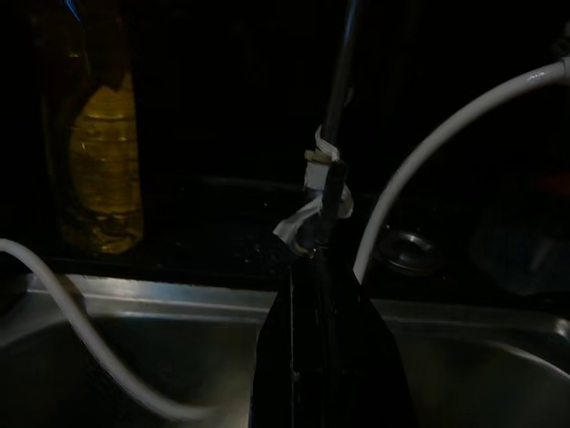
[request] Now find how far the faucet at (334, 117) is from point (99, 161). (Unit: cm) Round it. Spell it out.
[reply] Nineteen centimetres
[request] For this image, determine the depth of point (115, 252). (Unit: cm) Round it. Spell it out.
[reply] Thirty-three centimetres
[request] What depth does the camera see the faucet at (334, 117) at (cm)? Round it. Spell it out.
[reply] Twenty-seven centimetres
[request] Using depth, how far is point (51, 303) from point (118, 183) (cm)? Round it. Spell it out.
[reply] Eleven centimetres
